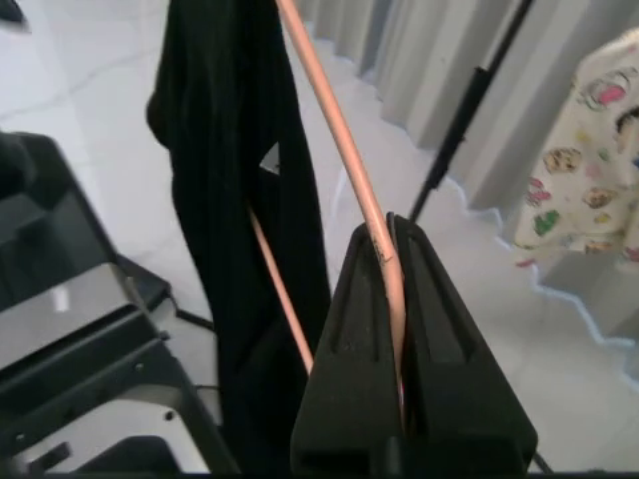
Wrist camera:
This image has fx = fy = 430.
Prompt: How far are the spot at column 344, row 33 and the spot at column 209, row 438 from each other?
[a] 4 ft
[b] 3 ft
[c] 7 ft
[d] 2 ft
Response: c

Prompt: distance camera the spot at column 425, row 60
[a] 3 ft
[b] 5 ft
Response: b

Prompt: Tell me how far into the scene the spot at column 209, row 438 sits, measured from the camera.
[a] 2 ft
[b] 1 ft
Response: b

Prompt: The spot at column 514, row 180 nearer to the lens than the spot at column 344, row 33?
[a] No
[b] Yes
Response: b

Prompt: Which is the far one, the spot at column 139, row 147 or the spot at column 352, row 65?
[a] the spot at column 139, row 147
[b] the spot at column 352, row 65
Response: b

Prompt: Length of the straight line joining the spot at column 400, row 112 and the spot at column 352, row 65?
Response: 2 ft.

Prompt: The spot at column 400, row 112 — depth?
[a] 3 ft
[b] 5 ft
Response: b

Prompt: What's the straight distance from the spot at column 139, row 147 over to the spot at column 514, row 180?
[a] 4 ft
[b] 9 ft
Response: a

